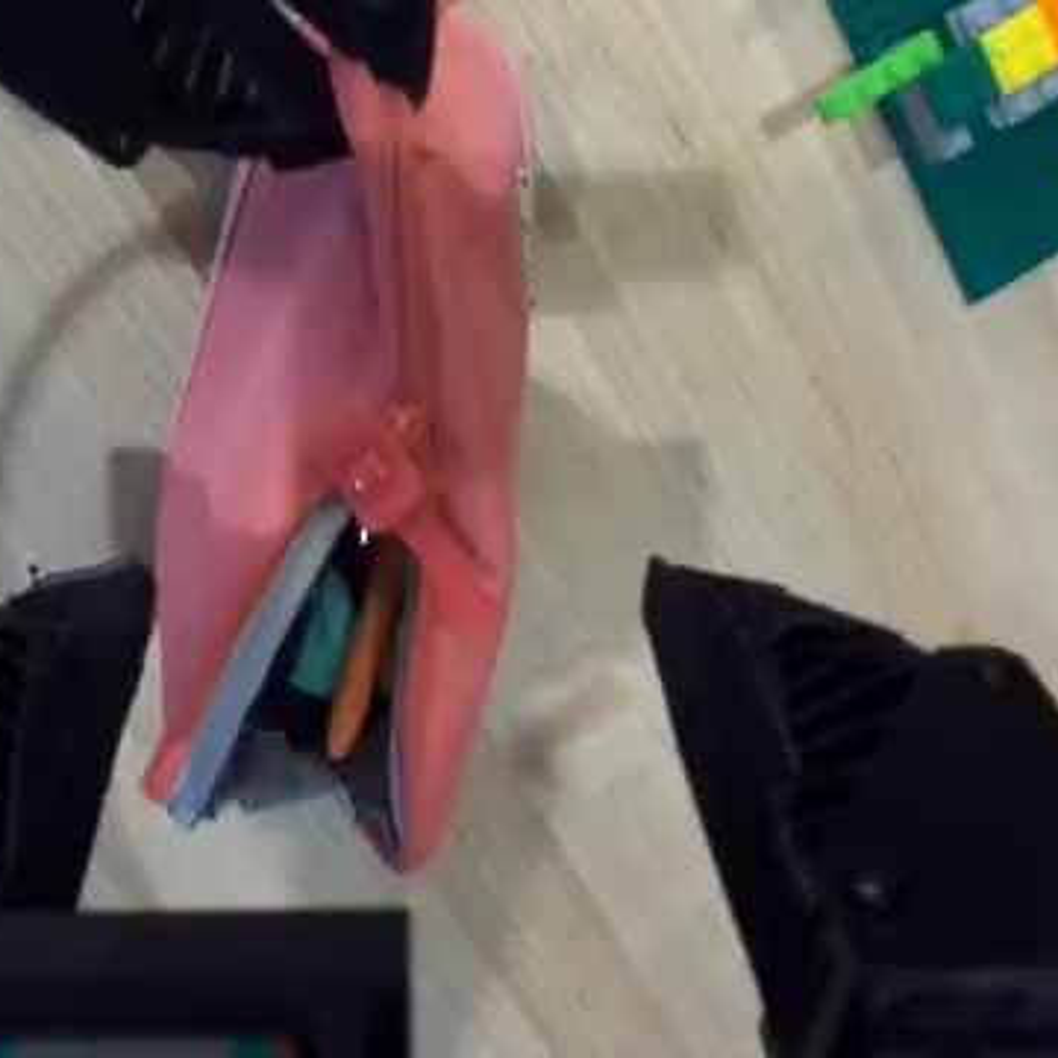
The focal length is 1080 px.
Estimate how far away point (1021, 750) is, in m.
0.124
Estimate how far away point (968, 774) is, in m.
0.122
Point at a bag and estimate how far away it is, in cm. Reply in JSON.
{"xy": [336, 515], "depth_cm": 25.0}
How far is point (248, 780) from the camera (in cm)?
30.9
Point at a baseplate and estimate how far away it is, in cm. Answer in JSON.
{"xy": [1021, 195], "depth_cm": 33.1}
